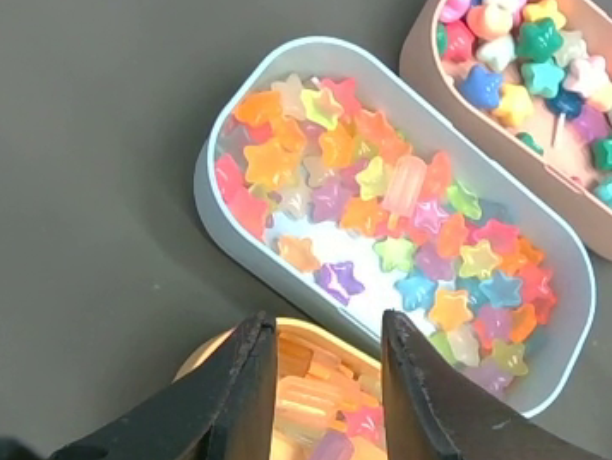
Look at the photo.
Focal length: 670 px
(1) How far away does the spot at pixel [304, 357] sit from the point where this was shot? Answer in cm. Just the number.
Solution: 26.7
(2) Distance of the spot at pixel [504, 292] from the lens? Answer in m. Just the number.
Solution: 0.322
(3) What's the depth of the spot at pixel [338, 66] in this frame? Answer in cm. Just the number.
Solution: 30.0
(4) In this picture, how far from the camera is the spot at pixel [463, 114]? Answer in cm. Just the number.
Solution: 31.0
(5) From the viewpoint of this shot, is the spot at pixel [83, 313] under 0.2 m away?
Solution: no
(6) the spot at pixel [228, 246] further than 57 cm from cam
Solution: no
